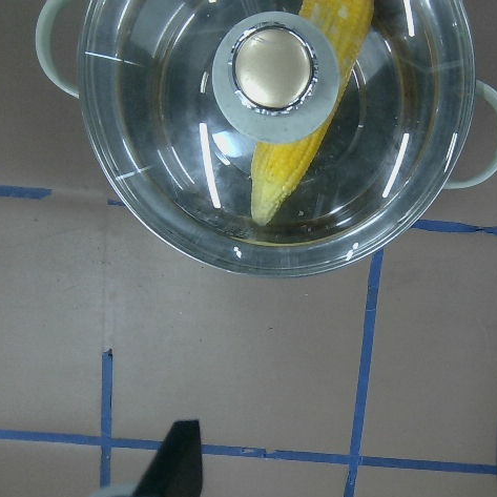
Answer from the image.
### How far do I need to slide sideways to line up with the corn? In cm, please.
Left by 3.3 cm

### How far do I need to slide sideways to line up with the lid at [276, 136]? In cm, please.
Left by 3.1 cm

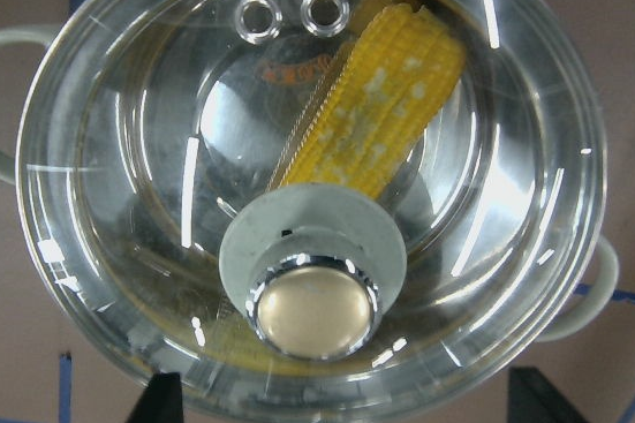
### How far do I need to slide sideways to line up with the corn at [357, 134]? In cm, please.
Right by 1.4 cm

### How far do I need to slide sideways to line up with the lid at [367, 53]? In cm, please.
Right by 1.8 cm

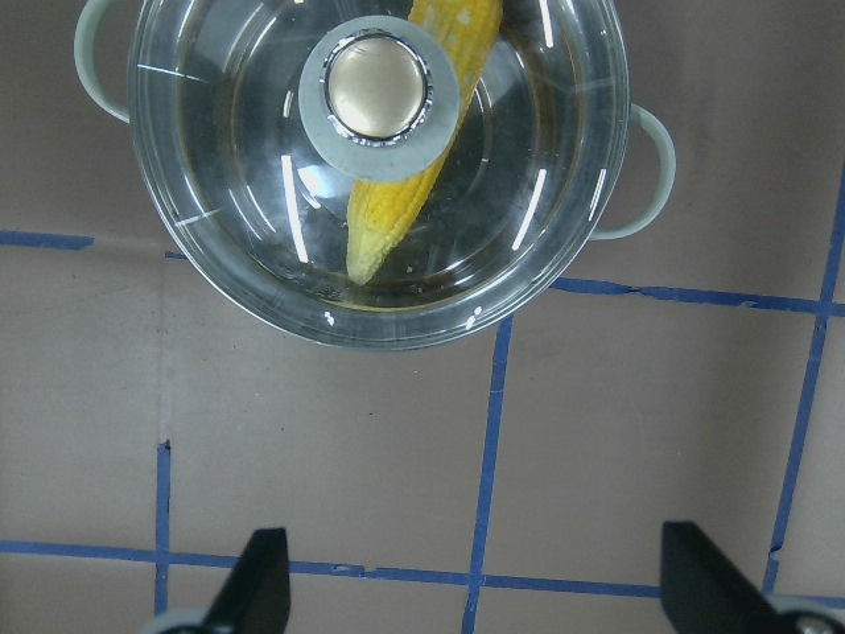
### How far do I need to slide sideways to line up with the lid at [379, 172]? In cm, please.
Left by 3.2 cm

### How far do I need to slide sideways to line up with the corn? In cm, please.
Left by 3.6 cm

